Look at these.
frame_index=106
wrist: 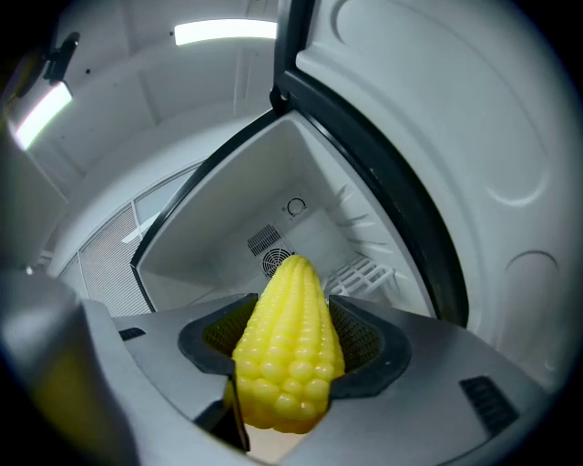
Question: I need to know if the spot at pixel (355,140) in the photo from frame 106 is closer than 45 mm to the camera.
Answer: no

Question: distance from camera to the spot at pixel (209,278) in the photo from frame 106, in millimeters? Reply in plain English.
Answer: Its depth is about 324 mm.

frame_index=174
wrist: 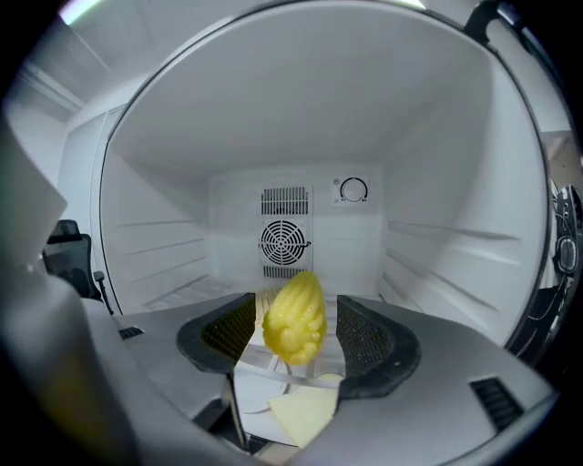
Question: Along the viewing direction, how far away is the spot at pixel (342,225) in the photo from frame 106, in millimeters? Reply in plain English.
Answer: Maybe 265 mm.

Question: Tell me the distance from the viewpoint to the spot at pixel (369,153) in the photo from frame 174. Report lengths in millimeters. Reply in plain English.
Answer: The depth is 153 mm.

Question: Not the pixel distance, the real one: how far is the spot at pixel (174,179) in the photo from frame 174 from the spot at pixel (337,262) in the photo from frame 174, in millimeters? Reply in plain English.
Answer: 314 mm or so.

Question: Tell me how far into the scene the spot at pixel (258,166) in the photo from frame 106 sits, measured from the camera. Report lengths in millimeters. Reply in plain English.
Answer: Roughly 183 mm.

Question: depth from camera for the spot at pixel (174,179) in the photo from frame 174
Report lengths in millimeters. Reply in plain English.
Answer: About 185 mm from the camera.

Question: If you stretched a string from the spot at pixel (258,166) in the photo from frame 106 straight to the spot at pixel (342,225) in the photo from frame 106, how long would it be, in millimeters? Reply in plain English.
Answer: About 189 mm, straight-line.

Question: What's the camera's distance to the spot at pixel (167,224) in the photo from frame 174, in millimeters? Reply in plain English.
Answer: Roughly 182 mm from the viewpoint.

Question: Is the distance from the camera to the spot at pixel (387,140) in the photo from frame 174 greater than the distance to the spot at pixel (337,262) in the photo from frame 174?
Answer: no

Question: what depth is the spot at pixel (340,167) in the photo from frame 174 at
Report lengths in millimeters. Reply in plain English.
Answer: The spot at pixel (340,167) in the photo from frame 174 sits about 202 mm away.

